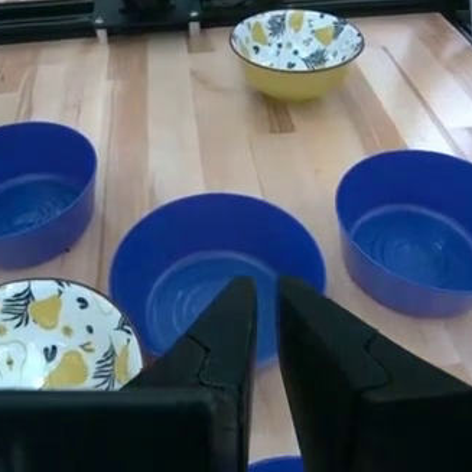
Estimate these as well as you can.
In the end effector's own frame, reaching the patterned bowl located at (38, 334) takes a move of 11.7cm to the left, 9.8cm down and 13.0cm forward.
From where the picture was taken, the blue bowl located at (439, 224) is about 34.8cm away.
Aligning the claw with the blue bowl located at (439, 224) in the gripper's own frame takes 14.9cm to the right and 6.9cm down.
